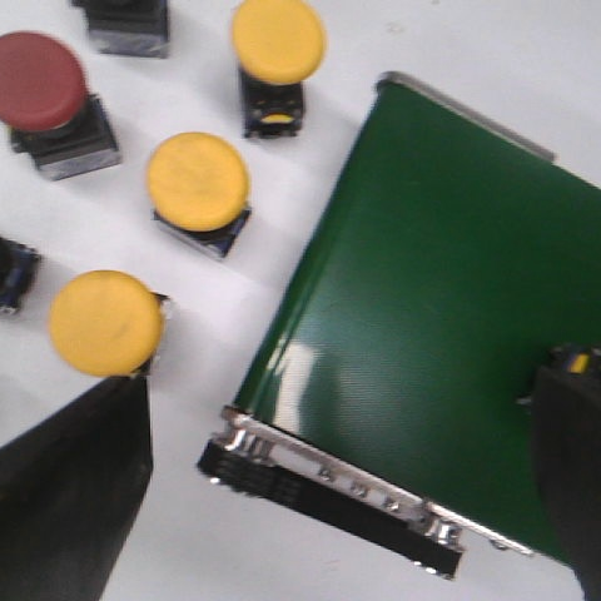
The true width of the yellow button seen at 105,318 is 3.9 cm.
